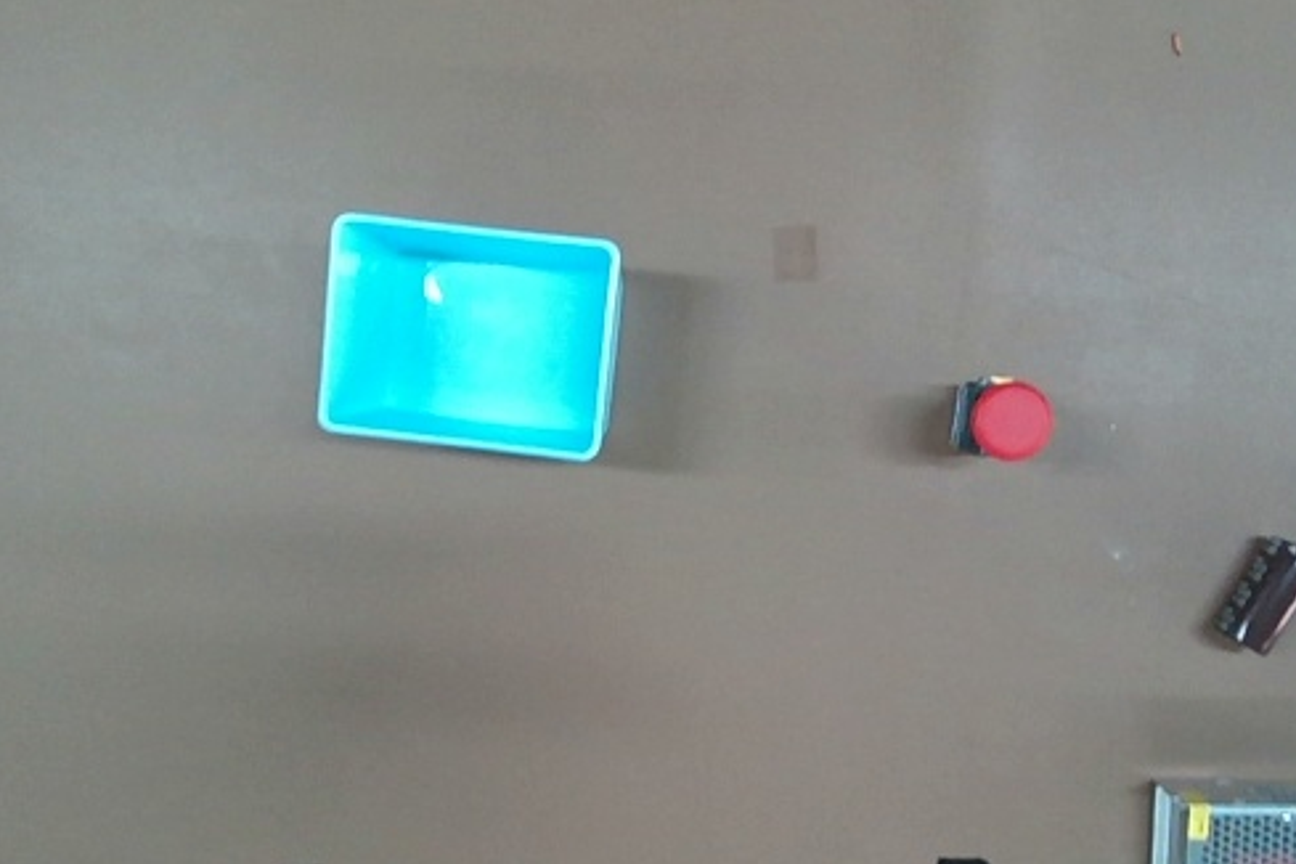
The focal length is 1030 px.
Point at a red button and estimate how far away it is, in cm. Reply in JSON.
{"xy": [1008, 414], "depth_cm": 49.2}
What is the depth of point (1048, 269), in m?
0.561
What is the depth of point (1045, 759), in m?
0.591
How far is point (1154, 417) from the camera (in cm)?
56.7
